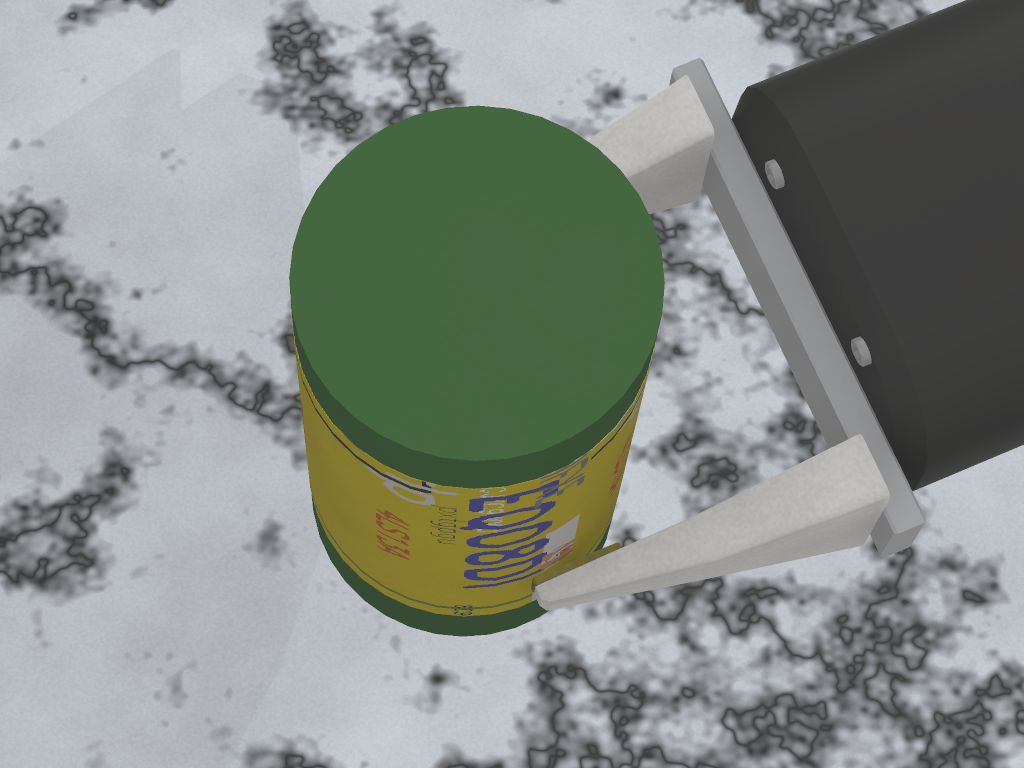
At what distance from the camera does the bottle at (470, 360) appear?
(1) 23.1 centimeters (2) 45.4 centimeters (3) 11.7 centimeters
(2)
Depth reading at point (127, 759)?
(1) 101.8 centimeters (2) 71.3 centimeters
(2)
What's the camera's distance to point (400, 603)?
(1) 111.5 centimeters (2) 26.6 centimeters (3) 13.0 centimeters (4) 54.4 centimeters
(4)
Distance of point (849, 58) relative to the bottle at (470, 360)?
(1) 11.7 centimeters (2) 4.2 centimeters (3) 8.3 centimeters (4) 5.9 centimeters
(1)
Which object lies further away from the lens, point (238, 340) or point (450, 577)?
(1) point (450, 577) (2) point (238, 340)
(2)
